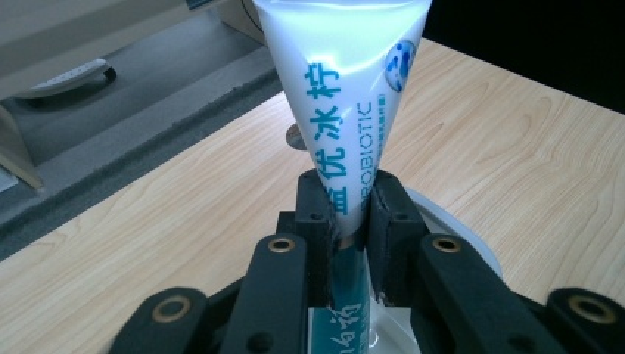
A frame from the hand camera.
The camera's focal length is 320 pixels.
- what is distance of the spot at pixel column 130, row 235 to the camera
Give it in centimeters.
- 29.9 cm from the camera.
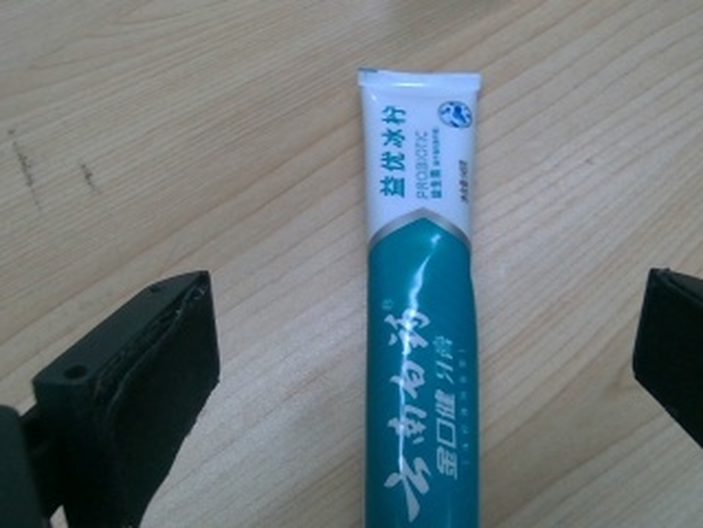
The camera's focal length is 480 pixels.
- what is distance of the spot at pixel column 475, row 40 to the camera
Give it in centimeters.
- 19.2 cm from the camera.
